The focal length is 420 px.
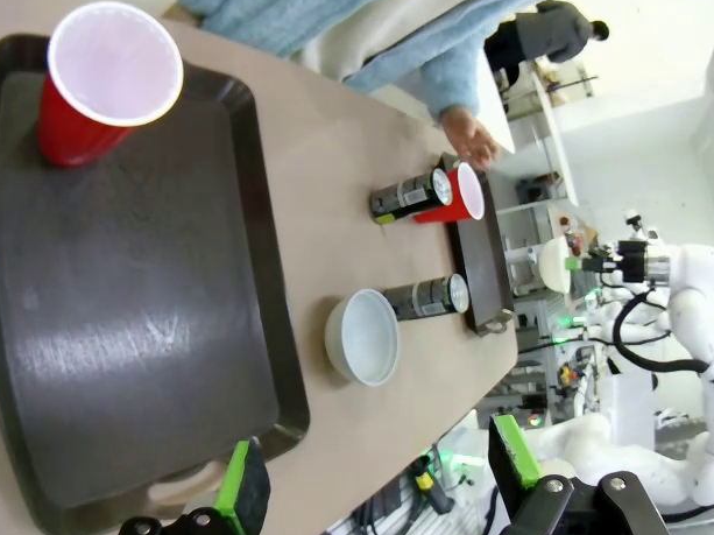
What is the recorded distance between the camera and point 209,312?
371 mm

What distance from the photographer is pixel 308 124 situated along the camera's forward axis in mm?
522

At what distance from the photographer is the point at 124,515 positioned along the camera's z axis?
10.00 inches

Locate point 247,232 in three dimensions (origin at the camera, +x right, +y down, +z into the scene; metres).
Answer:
(-0.111, -0.036, 0.420)

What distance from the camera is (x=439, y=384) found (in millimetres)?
682

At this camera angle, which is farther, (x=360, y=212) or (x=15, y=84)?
(x=360, y=212)

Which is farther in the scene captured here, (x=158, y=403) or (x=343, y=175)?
(x=343, y=175)

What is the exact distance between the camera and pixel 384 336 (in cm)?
51.5

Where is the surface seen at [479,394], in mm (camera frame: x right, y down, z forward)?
(250, 257, 810)

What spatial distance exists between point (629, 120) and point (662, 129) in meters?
0.473

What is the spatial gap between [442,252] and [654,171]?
12.880 ft

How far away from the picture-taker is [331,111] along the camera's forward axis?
0.569 m

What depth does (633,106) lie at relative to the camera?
2832 millimetres

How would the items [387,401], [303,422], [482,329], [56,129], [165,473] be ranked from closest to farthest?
[56,129], [165,473], [303,422], [387,401], [482,329]

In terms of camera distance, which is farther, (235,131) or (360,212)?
(360,212)

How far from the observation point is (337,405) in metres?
0.474

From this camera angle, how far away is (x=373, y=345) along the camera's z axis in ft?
1.671

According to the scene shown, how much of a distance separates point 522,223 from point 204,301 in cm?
312.1

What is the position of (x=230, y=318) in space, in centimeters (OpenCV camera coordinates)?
(-12.1, 4.9, 38.8)

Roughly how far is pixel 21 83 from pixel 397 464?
617mm

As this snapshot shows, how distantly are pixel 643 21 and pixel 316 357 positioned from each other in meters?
4.264

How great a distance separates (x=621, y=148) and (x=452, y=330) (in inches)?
149.11

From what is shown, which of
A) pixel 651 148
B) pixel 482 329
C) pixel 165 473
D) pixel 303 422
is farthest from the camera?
pixel 651 148
